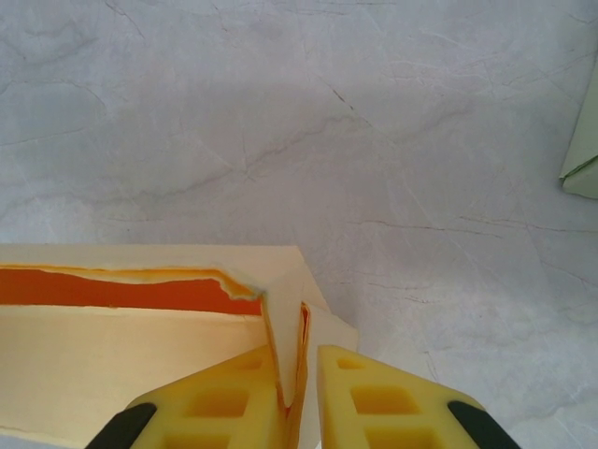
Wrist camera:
1. Work out how much the end effector should move sideways and vertically to point at the paper box at (580, 167). Use metres. Answer in JSON. Use signs: + is right and up.
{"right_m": 0.117, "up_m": 0.027}
2. Distance the end effector must still advance to draw even with the paper box at (580, 167), in metres? Answer in JSON.
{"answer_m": 0.079}
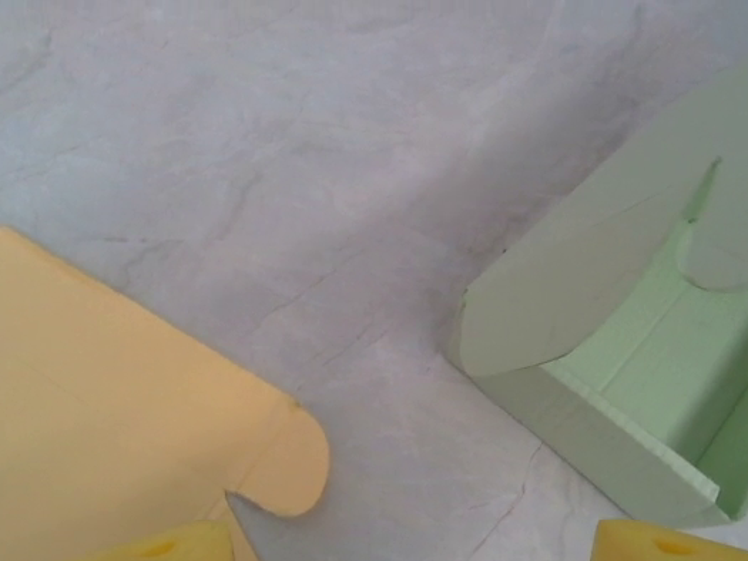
3. Distance the end effector must still advance to draw even with the orange die-cut cardboard blank at (110, 430), in metres? Answer in JSON.
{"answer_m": 0.097}
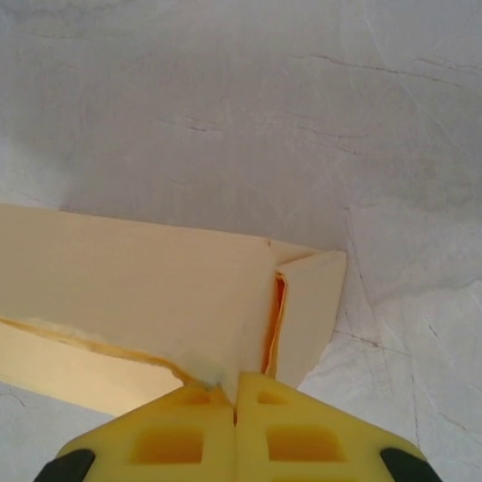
4. Distance the end effector must still advance to draw even with the paper box at (95, 313), in metres? Answer in JSON.
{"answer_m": 0.006}
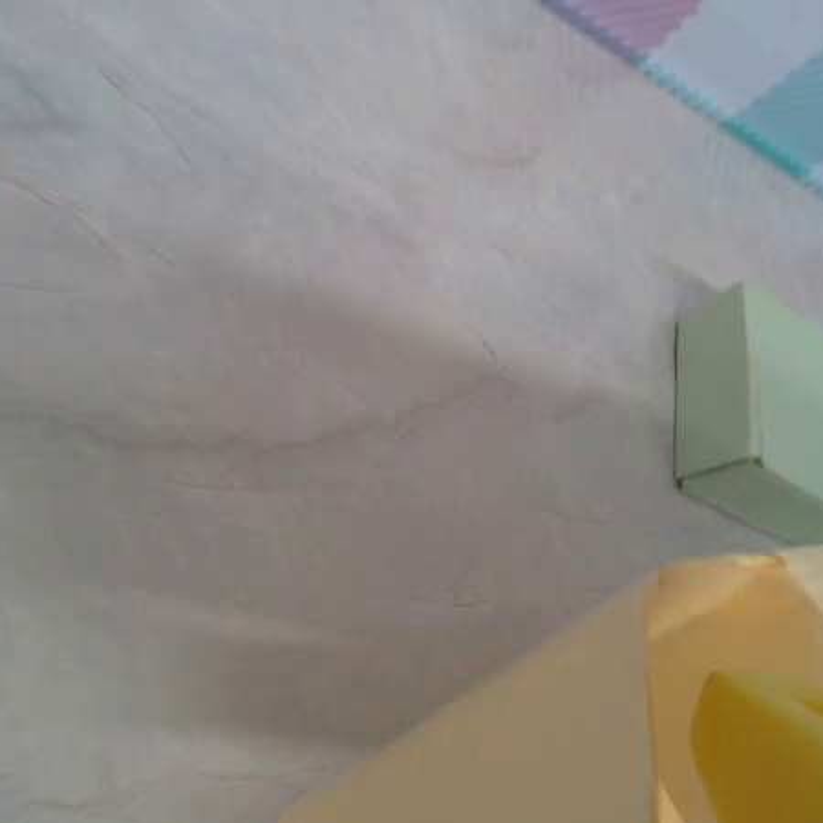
5. Distance the end effector must still advance to draw even with the pale green box at (798, 438), in metres? Answer in JSON.
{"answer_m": 0.232}
